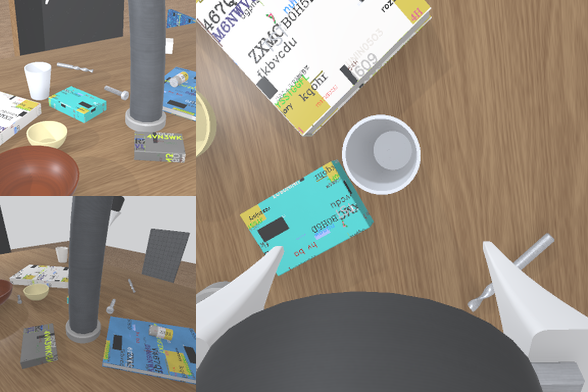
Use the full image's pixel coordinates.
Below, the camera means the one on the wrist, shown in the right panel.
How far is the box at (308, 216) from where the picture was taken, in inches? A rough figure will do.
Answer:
I'd estimate 14 inches.
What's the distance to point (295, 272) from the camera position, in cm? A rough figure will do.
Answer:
Somewhere near 40 centimetres.
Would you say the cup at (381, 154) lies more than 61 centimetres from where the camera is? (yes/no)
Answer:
No
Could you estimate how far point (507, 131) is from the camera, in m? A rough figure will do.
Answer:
The depth is 0.35 metres.
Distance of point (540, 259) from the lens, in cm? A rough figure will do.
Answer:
That's 37 centimetres.
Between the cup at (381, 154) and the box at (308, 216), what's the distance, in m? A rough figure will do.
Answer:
approx 0.10 metres
